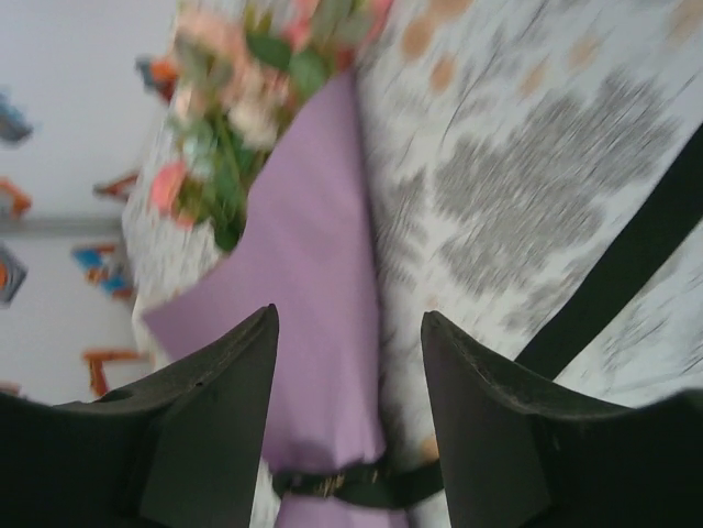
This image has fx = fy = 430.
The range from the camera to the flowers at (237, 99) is 40 centimetres.
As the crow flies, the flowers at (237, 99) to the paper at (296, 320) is 21 centimetres.
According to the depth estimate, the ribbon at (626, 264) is 22 centimetres from the camera.
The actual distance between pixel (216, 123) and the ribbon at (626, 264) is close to 36 centimetres.
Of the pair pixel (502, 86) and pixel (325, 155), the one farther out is pixel (325, 155).
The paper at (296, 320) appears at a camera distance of 38 centimetres.
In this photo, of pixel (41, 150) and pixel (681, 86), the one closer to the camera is pixel (681, 86).
